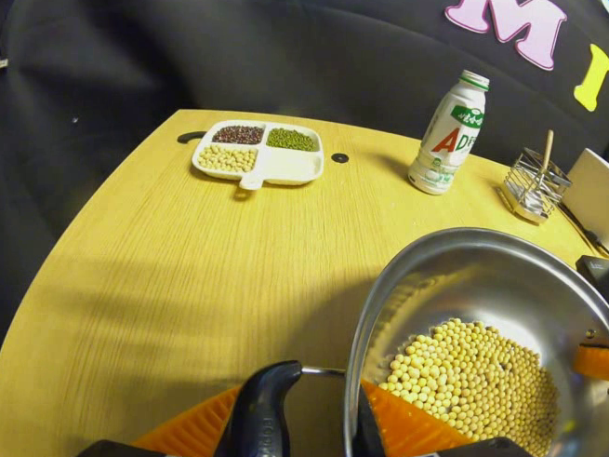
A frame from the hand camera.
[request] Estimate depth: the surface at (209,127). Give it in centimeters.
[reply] 43 centimeters
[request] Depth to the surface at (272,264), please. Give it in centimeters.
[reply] 24 centimeters
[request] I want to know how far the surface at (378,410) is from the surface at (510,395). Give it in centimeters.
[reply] 16 centimeters
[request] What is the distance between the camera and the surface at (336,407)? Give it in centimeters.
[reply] 15 centimeters
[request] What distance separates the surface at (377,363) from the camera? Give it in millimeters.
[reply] 166 millimeters
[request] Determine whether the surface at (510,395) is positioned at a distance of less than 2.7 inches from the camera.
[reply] no
